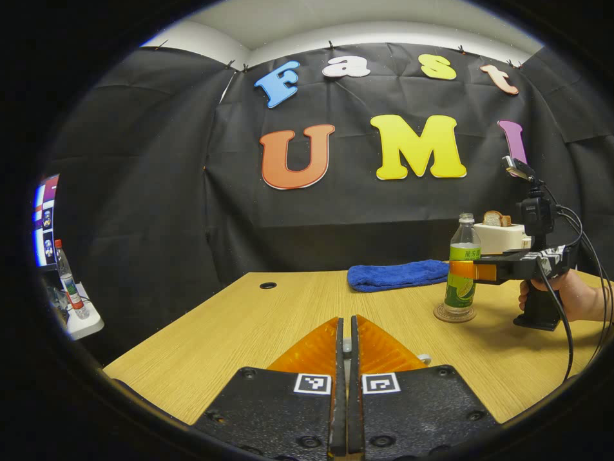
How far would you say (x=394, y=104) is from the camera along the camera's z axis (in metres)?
0.617

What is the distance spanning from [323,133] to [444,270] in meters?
0.706

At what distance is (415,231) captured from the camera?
2.044 ft

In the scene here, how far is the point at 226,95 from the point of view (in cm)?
83.9

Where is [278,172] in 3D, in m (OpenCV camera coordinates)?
(-0.121, -0.258, 0.781)

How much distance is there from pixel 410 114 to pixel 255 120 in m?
0.674

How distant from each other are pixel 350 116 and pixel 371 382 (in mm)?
877

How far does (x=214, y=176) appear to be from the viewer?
821mm

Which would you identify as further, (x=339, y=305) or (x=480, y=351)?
(x=339, y=305)

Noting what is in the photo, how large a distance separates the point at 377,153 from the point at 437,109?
344 millimetres

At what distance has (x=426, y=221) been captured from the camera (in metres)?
0.605

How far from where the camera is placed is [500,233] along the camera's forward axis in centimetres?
36.8

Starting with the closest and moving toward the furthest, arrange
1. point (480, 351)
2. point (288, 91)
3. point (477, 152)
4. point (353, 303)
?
point (480, 351) → point (353, 303) → point (477, 152) → point (288, 91)

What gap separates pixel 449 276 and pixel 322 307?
0.914 ft

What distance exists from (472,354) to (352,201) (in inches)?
24.25

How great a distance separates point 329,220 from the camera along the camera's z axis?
0.712m

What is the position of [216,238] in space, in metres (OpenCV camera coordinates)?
(-0.397, 0.035, 0.833)

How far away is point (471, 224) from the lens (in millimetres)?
259

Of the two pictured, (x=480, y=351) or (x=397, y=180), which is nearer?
(x=480, y=351)

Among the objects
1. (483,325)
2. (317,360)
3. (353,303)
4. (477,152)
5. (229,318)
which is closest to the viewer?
(317,360)

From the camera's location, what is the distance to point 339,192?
705 mm

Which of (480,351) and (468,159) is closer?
(480,351)

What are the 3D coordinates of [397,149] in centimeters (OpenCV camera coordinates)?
(31.0, -33.2, 63.0)
